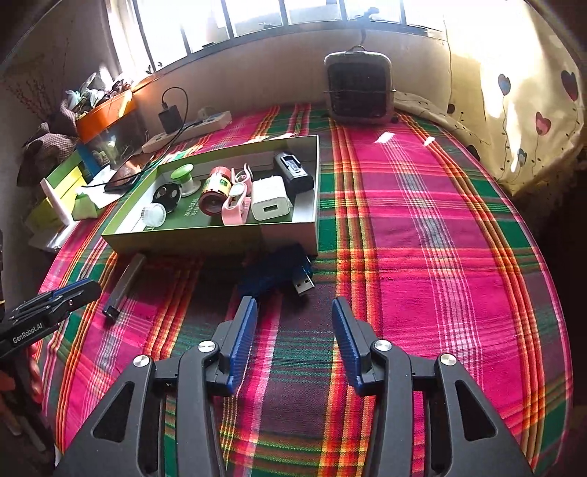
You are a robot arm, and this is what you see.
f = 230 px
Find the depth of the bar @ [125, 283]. Looks like 178 millimetres.
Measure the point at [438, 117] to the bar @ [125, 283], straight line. Close to 560 millimetres.
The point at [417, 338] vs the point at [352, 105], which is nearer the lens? The point at [417, 338], by the look of it.
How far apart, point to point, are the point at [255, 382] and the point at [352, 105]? It comes to 391 millimetres.
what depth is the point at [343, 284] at About 153 millimetres from the camera.
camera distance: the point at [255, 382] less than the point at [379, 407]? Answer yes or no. no
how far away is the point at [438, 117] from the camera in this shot Around 323 millimetres.
